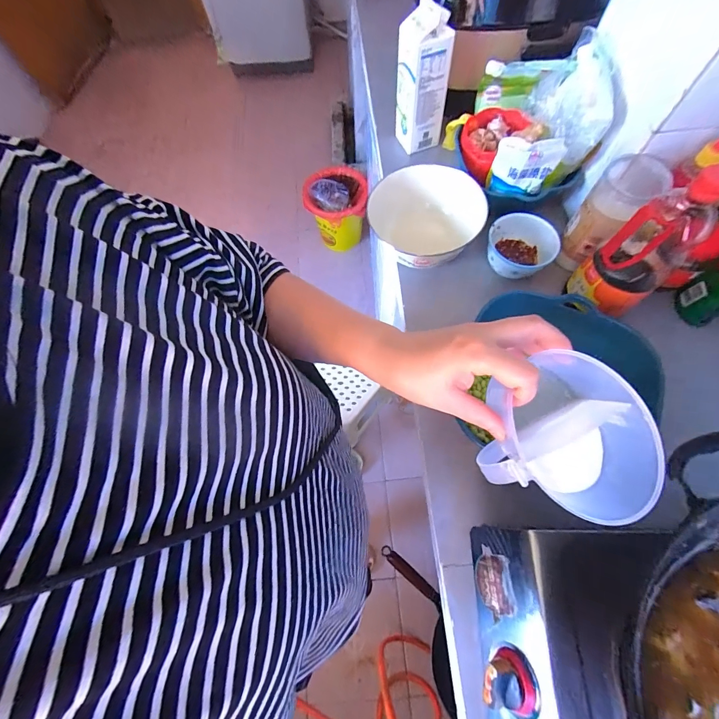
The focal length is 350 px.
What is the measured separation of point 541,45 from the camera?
0.617 m

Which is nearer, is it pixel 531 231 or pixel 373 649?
pixel 531 231

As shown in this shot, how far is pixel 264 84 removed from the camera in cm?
190.8

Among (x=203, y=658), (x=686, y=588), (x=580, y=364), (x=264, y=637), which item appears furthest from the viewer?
(x=686, y=588)

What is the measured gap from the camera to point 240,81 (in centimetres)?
192.5

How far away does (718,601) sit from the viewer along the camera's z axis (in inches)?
11.85

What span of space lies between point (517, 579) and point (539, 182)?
592 millimetres

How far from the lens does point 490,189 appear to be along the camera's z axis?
1.998 ft

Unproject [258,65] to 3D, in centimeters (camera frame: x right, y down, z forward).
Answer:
(-54.4, -158.0, 186.6)

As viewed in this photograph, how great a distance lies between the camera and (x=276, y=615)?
19.8cm

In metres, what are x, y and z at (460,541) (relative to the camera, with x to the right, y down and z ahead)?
(0.141, 0.255, 0.485)

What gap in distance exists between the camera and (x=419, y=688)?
0.981m

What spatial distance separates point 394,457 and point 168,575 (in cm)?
111.9

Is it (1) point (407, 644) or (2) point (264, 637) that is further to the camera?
(1) point (407, 644)

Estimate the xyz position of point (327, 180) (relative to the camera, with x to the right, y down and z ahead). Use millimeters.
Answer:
(-126, -700, 1361)

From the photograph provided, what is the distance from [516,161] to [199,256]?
0.535 metres

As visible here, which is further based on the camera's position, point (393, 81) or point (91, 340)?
point (393, 81)

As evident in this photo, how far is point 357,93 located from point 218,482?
1573 millimetres

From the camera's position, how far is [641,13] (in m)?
0.578

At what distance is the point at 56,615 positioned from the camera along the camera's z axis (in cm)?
13.3

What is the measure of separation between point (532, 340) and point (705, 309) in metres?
0.490

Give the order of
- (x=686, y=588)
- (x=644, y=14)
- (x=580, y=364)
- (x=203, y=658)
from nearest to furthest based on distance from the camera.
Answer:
(x=203, y=658), (x=580, y=364), (x=686, y=588), (x=644, y=14)
